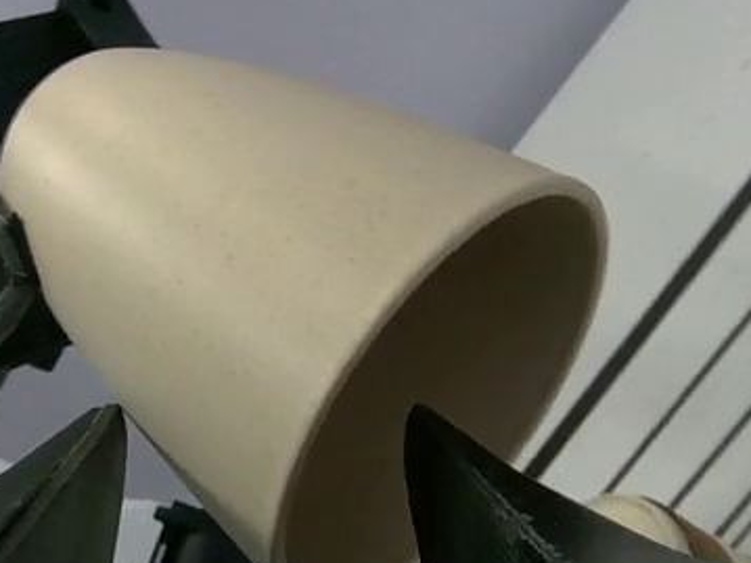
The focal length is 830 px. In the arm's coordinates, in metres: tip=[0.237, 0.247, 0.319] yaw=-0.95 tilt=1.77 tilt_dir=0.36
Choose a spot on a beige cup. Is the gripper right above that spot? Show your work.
Beige cup: at (283, 260)
Where the gripper would land: (355, 463)
Offset right in the picture: about 0.035 m, after correcting for the viewing angle (in raw pixels, the point is left of the landing spot)
Offset up in the picture: about -0.024 m, after correcting for the viewing angle (in raw pixels, the point is above the landing spot)
Picture right, in the arm's axes = (cos(yaw), sin(yaw)) = (cos(-0.95), sin(-0.95)) = (0.582, -0.813)
Picture up, in the arm's axes = (-sin(yaw), cos(yaw)) = (0.813, 0.582)
Move = offset right * picture right + offset up * picture up = 0.035 * (0.582, -0.813) + (-0.024) * (0.813, 0.582) = (0.001, -0.042) m
New position = tip + move = (0.237, 0.247) + (0.001, -0.042) = (0.238, 0.205) m
Distance to move = sqrt(0.001^2 + (-0.042)^2) = 0.042 m
Lined up (within 0.02 m)? 0.042 >= 0.02, so no
